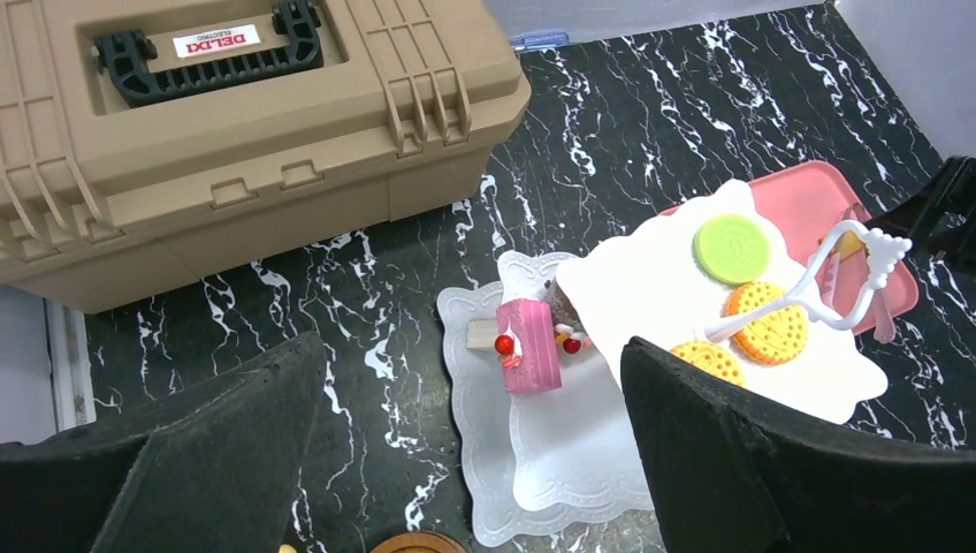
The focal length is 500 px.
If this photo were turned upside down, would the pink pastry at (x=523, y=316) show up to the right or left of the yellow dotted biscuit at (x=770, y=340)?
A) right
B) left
A
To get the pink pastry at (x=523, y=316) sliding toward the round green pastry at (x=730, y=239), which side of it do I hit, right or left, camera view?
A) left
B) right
A
